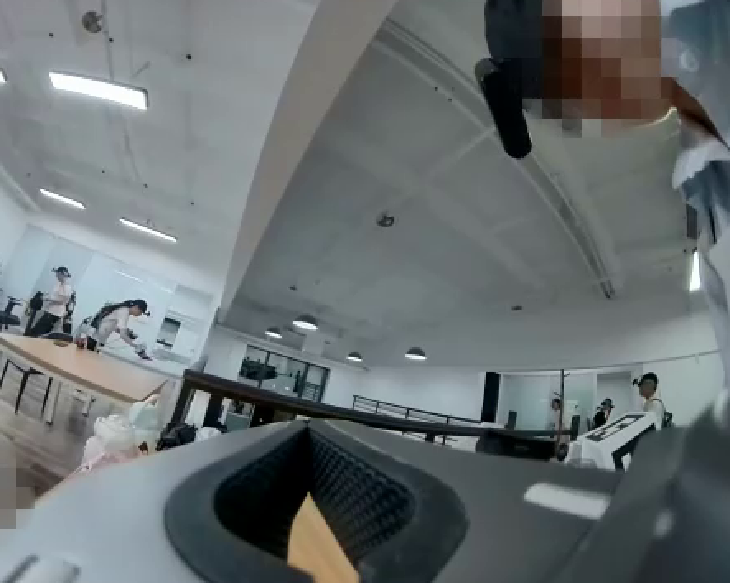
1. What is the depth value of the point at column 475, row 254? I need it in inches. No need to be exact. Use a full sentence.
The point at column 475, row 254 has a depth from the camera of 160 in.
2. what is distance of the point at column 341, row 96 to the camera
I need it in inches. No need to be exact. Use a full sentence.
The point at column 341, row 96 sits 80 in from the camera.
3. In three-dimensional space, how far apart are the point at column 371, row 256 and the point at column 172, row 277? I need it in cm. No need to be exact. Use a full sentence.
From the point at column 371, row 256 to the point at column 172, row 277 it is 425 cm.
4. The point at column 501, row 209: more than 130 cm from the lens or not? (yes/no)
yes
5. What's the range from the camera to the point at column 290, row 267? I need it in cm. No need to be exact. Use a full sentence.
The camera sees the point at column 290, row 267 at a depth of 522 cm.
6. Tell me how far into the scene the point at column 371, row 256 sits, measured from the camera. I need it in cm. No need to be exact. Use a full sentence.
From where the picture was taken, the point at column 371, row 256 is about 451 cm away.
